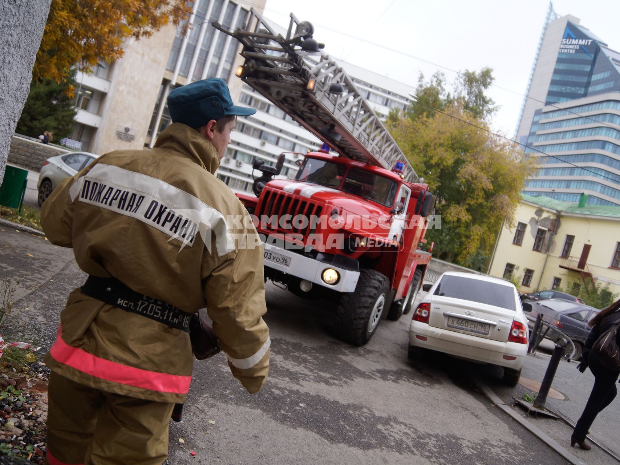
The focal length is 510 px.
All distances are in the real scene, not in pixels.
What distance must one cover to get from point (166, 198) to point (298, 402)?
3.10 metres

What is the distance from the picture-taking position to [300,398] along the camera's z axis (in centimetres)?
457

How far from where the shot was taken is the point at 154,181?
1881 millimetres

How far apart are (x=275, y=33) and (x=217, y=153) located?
4919mm

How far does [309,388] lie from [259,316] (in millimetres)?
3146

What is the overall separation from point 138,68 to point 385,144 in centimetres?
3880

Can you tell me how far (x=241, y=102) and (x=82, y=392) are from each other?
63.7 meters

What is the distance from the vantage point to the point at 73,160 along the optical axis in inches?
463

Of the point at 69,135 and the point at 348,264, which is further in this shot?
the point at 69,135

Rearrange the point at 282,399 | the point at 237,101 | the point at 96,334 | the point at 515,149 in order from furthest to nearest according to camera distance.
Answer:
the point at 237,101 → the point at 515,149 → the point at 282,399 → the point at 96,334

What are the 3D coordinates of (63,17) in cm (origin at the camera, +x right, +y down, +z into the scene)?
(-349, -304, 716)

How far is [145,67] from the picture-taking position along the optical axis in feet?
141

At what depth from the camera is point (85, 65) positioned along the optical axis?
9511mm

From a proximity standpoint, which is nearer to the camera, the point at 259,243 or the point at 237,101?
the point at 259,243

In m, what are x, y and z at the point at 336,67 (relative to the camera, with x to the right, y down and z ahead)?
(0.37, -2.32, 7.19)

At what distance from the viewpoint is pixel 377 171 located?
8112 mm

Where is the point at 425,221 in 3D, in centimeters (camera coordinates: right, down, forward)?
(217, -21, 964)

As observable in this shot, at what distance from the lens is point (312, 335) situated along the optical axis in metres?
6.92

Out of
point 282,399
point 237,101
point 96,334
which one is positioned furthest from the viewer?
point 237,101

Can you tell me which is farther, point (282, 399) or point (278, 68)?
point (278, 68)

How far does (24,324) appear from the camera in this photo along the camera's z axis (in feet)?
13.5

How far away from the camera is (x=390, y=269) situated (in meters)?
7.44

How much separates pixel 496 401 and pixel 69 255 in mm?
6138
